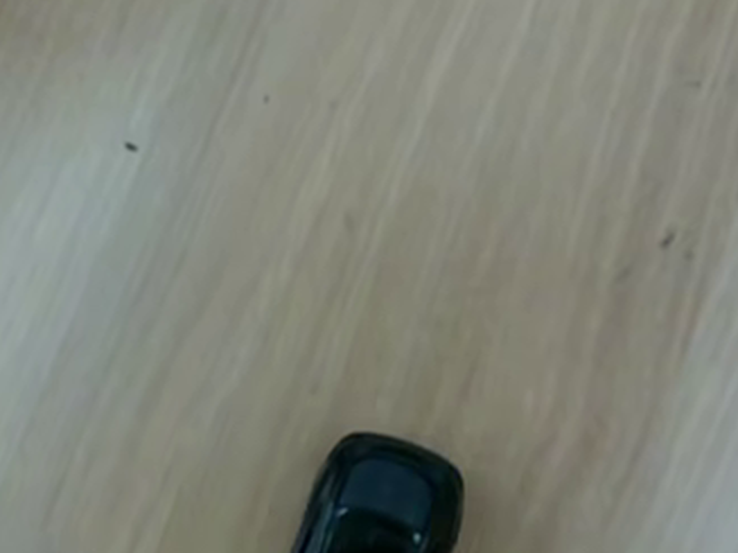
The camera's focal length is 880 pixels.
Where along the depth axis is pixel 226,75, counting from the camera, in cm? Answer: 19.0 cm or so.
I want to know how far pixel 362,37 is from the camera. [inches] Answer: Depth: 7.5 in.
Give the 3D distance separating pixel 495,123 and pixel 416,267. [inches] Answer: It comes to 1.4 in.
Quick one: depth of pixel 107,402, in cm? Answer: Approximately 17.8 cm.
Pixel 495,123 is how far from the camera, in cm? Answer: That's 18.4 cm.
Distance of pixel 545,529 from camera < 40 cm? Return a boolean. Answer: True
